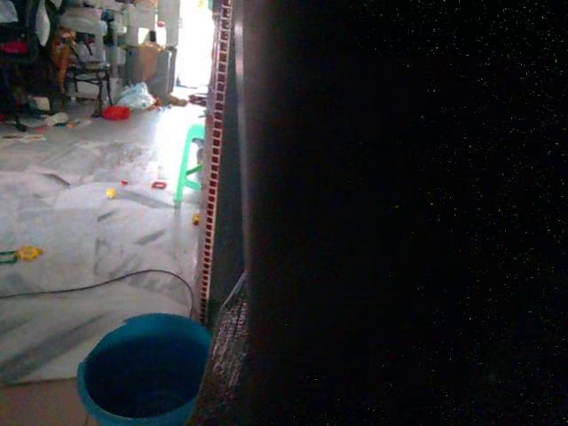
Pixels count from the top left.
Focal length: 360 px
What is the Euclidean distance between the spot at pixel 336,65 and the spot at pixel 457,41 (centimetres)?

1.7 centimetres

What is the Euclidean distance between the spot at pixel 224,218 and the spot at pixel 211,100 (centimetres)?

25.0 centimetres

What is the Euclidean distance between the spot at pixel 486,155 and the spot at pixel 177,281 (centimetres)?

127.3 centimetres

